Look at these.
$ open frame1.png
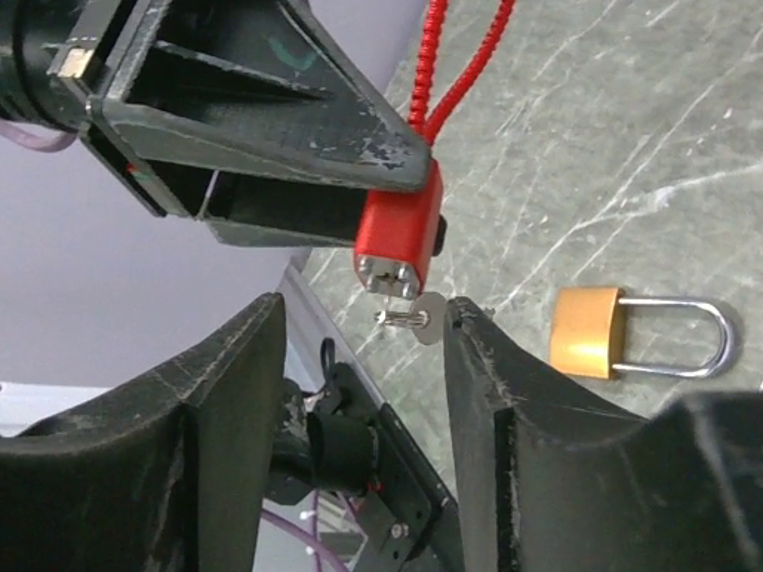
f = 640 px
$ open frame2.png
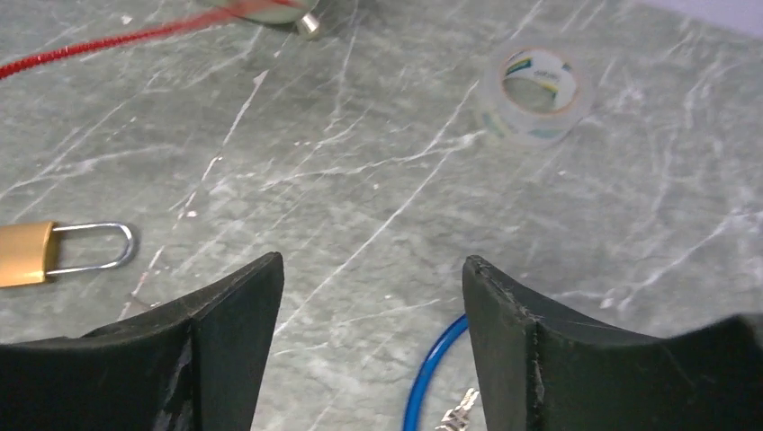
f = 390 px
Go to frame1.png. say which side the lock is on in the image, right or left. right
